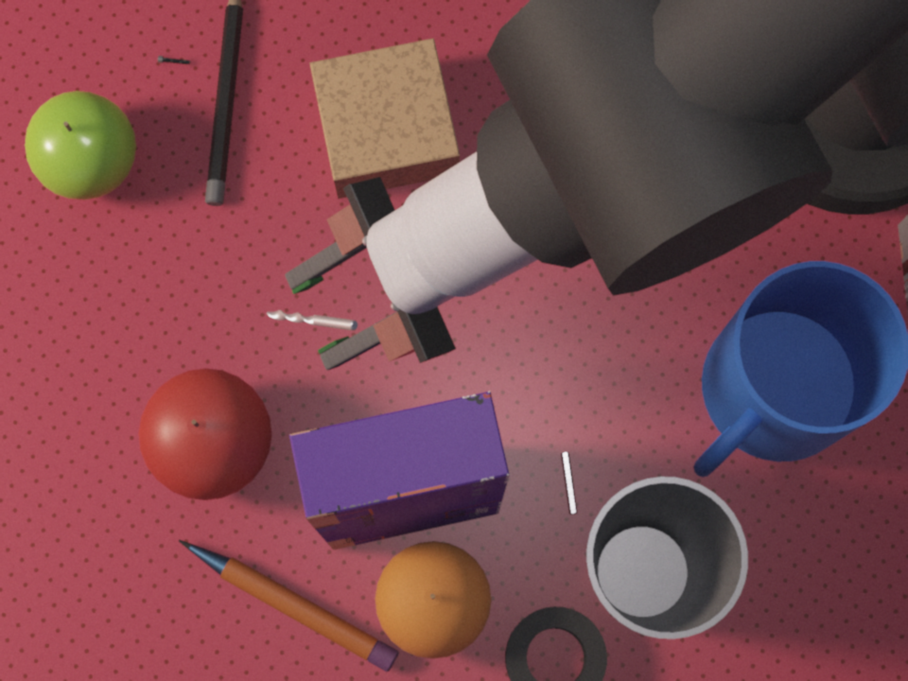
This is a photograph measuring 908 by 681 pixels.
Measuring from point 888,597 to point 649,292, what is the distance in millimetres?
215

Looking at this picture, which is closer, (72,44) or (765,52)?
(765,52)

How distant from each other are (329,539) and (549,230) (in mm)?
244

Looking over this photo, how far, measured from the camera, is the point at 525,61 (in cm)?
67.3

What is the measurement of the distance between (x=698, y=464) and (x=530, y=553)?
0.116 meters

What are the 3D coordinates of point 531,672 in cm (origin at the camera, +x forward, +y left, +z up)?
(90.1, -4.1, -17.8)

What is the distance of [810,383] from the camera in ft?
3.109

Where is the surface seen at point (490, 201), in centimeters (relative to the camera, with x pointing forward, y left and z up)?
(71.4, -1.5, 5.9)

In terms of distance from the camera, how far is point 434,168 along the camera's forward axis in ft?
3.130

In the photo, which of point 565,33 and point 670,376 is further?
point 670,376

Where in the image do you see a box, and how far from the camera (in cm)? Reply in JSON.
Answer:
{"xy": [402, 471], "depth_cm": 76.1}

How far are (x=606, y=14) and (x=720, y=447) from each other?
28.2cm

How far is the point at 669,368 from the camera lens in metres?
0.953

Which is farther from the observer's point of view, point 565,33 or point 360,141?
point 360,141

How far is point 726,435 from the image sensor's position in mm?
852

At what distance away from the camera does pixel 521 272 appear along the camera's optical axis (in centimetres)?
96.4

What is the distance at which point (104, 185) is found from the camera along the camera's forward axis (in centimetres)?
93.9

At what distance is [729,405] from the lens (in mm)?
890
